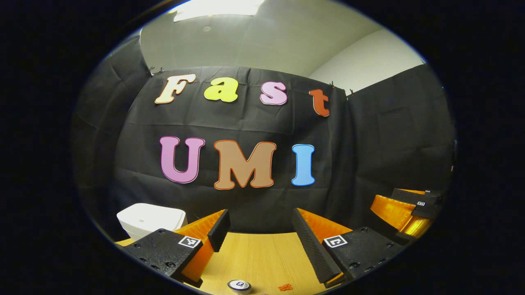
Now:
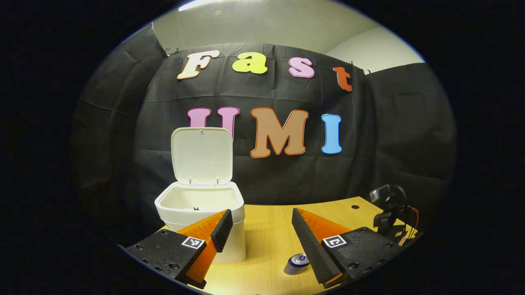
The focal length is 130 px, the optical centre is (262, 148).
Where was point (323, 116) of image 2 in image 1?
[294, 147]
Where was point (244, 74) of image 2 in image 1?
[214, 103]
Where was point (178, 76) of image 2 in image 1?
[155, 100]
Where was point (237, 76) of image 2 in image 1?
[207, 104]
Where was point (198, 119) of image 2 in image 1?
[168, 148]
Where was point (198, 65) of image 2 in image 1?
[174, 90]
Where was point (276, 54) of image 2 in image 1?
[250, 79]
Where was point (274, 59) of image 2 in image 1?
[247, 84]
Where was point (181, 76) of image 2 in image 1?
[159, 100]
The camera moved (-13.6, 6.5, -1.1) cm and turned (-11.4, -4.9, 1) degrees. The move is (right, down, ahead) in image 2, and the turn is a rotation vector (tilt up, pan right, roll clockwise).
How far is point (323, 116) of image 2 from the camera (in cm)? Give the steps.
Match in image 1: (294, 147)
Lens distortion: too large to triangulate
Estimated depth ≈ 72.4 cm
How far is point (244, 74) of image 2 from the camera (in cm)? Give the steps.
Match in image 1: (214, 103)
Lens distortion: too large to triangulate
Estimated depth ≈ 68.3 cm
